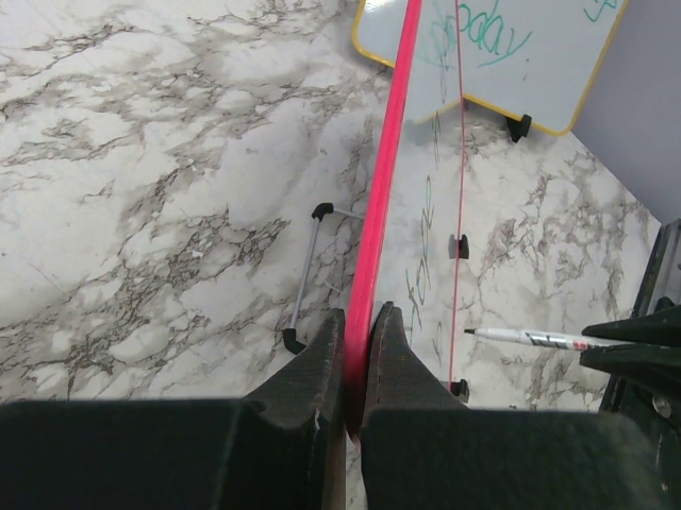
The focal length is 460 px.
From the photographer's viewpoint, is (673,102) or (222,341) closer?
(222,341)

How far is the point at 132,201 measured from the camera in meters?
0.386

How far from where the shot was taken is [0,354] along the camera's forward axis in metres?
0.307

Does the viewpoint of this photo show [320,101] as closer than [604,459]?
No

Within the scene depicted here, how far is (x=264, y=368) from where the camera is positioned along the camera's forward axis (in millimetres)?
365

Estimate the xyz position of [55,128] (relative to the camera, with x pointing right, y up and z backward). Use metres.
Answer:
(-0.226, 0.101, -0.389)

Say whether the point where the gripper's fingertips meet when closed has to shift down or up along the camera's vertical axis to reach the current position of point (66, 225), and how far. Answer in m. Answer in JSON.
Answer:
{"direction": "up", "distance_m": 0.042}

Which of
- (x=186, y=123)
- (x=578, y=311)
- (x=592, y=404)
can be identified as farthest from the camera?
(x=578, y=311)

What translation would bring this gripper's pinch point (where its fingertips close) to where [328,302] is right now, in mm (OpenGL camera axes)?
(-17, -22, -264)

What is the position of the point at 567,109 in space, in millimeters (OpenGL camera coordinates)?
(331, 212, -640)

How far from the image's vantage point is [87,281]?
346 millimetres

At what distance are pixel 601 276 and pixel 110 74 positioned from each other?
24.46 inches

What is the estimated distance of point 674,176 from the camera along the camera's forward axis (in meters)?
0.720

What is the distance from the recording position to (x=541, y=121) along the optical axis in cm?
64.1

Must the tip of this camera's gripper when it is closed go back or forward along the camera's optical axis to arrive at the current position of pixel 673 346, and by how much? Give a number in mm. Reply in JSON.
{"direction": "forward", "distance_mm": 113}

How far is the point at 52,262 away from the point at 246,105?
0.235m

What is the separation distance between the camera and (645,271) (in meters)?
0.654

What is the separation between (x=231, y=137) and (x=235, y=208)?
0.262ft

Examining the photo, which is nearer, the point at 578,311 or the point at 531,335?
the point at 531,335

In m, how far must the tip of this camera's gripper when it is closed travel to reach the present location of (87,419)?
0.116

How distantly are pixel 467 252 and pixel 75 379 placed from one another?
36.8 cm

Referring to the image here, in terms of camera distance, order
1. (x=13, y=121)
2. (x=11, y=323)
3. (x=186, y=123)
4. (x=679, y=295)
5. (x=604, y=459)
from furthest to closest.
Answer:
1. (x=679, y=295)
2. (x=186, y=123)
3. (x=13, y=121)
4. (x=11, y=323)
5. (x=604, y=459)

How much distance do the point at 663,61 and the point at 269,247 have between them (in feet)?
2.179

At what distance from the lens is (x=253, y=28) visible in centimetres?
54.0

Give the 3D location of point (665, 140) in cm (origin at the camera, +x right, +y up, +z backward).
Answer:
(53.3, 18.8, -70.0)

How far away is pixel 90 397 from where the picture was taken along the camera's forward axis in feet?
1.032

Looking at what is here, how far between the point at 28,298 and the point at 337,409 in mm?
327
